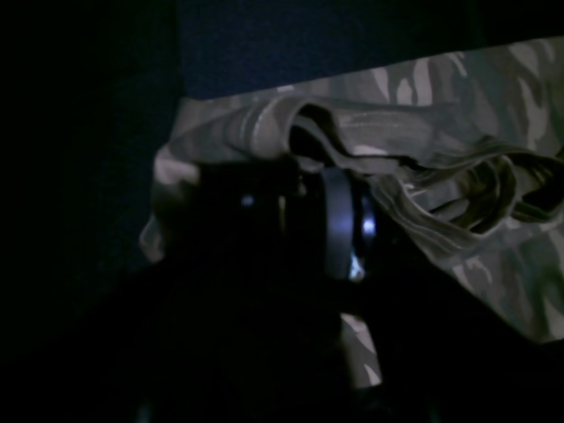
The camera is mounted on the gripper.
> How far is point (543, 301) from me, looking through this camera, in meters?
It's about 0.195 m away.
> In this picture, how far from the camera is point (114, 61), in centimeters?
24.6 cm from the camera.
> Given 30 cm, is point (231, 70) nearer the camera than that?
Yes
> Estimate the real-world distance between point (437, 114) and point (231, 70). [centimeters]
Roughly 14.9 cm in a straight line.
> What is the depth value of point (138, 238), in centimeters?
I'd say 22.5 cm.
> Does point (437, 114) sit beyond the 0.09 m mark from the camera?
Yes
